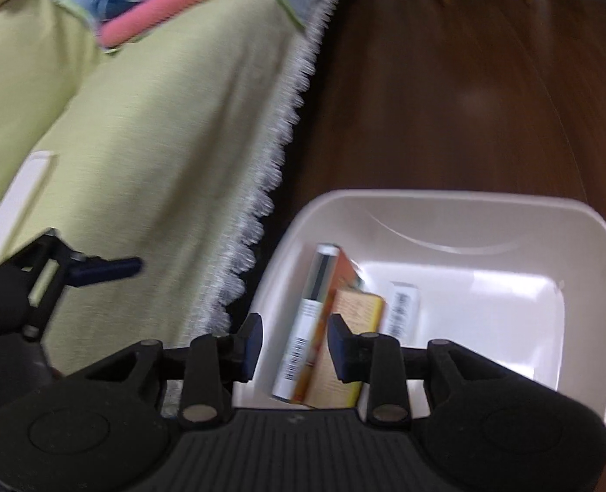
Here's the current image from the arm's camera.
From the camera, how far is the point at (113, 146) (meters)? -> The camera is separated from the point at (113, 146) by 0.314 m.
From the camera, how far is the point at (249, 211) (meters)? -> The camera is separated from the point at (249, 211) by 0.517 m.
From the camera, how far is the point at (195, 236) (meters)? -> The camera is separated from the point at (195, 236) by 0.430 m.
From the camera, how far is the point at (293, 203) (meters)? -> The camera is separated from the point at (293, 203) by 0.721 m.
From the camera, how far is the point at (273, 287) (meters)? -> The camera is separated from the point at (273, 287) by 0.278 m.
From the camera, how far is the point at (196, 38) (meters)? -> The camera is separated from the point at (196, 38) by 0.411 m.
